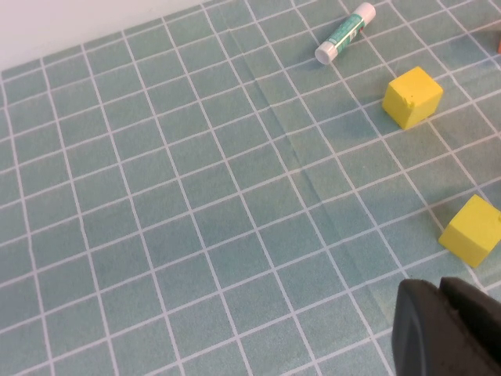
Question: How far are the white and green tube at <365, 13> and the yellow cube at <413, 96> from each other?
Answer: My estimate is 13.7 cm.

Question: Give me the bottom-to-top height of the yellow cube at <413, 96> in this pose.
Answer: It's 3.6 cm tall.

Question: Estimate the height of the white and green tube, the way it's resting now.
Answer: I'd say 1.9 cm.

